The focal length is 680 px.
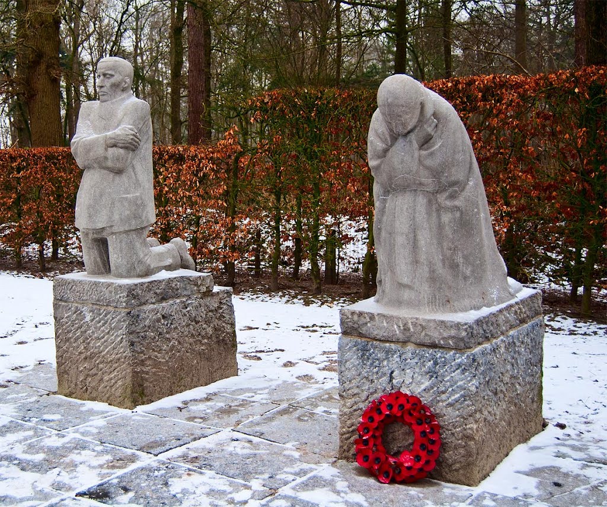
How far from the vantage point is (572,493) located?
10.9ft

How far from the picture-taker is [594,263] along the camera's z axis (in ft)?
24.9

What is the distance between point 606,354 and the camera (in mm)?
6203

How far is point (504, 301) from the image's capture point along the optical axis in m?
3.90

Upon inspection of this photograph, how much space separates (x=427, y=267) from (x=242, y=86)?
12043 millimetres

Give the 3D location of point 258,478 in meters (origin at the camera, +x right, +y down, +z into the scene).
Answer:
(-0.23, 1.17, 3.55)

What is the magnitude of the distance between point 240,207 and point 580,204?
174 inches

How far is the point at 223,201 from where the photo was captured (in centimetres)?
961

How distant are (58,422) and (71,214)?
7.59 m

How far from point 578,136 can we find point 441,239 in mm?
4467

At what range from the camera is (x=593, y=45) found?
938cm

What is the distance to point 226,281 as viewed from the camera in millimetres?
10281

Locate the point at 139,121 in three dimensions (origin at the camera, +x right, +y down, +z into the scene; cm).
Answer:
(-121, -98, 505)

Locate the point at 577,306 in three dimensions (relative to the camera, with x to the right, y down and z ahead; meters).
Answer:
(3.35, 0.65, 8.35)

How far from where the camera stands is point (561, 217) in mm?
7730

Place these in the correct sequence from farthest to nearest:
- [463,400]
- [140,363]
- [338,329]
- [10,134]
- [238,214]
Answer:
1. [10,134]
2. [238,214]
3. [338,329]
4. [140,363]
5. [463,400]

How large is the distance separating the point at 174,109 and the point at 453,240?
14284mm

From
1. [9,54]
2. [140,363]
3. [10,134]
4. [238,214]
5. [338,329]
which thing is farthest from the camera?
[10,134]

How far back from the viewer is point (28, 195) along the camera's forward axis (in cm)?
1184

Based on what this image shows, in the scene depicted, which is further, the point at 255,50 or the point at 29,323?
the point at 255,50

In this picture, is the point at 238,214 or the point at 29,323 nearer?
the point at 29,323

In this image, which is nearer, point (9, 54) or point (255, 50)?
point (255, 50)

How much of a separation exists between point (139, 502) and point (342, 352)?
1277 mm
